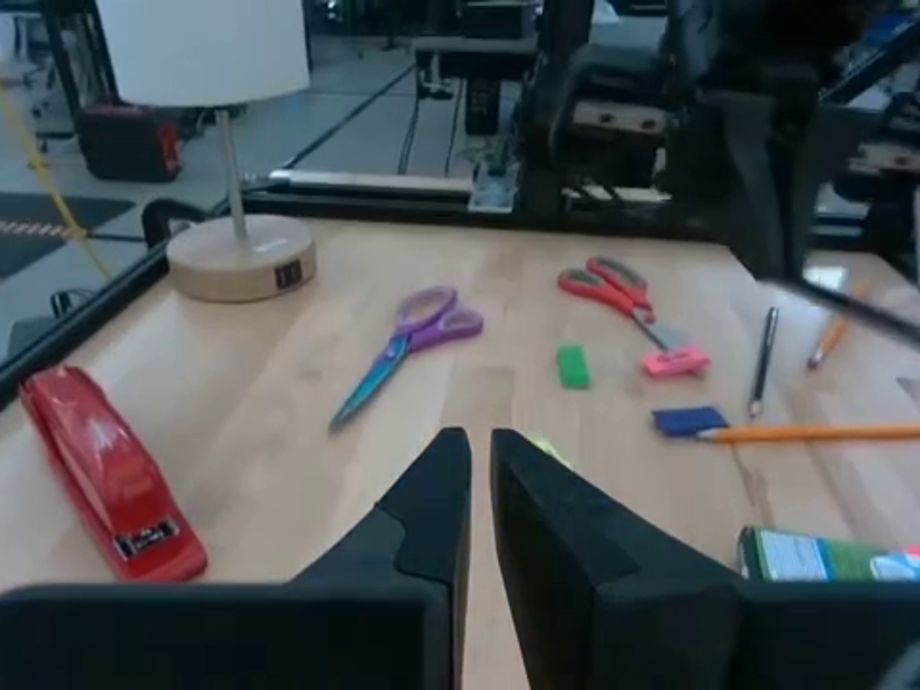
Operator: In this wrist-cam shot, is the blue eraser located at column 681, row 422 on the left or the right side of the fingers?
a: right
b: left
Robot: a
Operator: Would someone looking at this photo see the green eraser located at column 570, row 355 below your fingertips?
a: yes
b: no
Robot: b
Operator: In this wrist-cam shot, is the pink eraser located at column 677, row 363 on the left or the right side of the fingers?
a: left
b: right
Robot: b
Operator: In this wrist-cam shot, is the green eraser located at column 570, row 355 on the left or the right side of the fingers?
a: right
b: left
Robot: a
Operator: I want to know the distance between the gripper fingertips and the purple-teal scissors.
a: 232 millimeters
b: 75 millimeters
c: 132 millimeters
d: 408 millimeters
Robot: d
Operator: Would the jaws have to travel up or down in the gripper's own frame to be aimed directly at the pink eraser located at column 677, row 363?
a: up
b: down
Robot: b
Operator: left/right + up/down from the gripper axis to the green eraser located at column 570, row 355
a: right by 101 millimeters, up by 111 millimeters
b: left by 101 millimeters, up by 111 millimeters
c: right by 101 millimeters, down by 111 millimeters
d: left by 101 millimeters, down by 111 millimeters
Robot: c
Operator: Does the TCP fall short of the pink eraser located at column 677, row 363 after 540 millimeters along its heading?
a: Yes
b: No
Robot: b
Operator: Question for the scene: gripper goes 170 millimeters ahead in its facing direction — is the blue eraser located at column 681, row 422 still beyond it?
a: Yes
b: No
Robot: a
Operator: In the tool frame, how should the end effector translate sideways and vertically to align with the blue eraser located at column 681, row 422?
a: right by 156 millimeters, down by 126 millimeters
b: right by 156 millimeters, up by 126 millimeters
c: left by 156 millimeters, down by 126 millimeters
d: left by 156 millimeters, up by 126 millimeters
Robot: a
